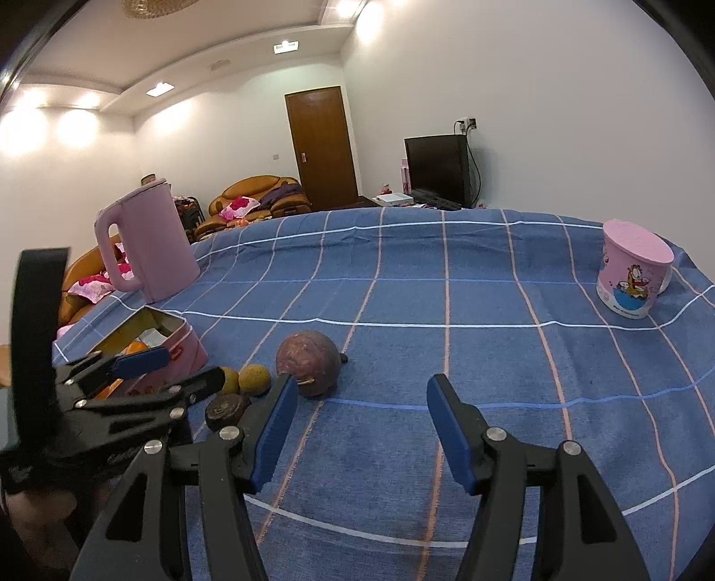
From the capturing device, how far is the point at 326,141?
3734 mm

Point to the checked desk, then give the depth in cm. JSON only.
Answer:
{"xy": [447, 313], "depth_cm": 26.1}

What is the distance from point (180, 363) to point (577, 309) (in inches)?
16.18

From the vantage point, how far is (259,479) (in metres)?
0.06

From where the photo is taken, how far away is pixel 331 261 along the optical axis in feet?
1.26

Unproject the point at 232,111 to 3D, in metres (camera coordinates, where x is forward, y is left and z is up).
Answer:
(3.056, 1.968, 3.009)

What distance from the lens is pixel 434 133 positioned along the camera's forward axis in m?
1.70

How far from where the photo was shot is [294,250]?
1.366 ft

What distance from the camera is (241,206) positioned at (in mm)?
3139

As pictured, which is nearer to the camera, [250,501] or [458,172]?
[250,501]

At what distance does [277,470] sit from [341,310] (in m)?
0.18

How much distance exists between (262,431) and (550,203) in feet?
4.41

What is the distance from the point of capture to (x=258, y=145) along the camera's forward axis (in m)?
3.45

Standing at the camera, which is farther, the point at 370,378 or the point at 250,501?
the point at 370,378

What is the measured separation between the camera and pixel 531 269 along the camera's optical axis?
29.8cm

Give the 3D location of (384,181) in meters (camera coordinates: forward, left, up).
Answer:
(3.109, -0.292, 1.548)

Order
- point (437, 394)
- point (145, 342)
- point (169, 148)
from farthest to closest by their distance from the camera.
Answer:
point (169, 148), point (145, 342), point (437, 394)

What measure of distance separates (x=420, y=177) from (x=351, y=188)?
8.623 ft
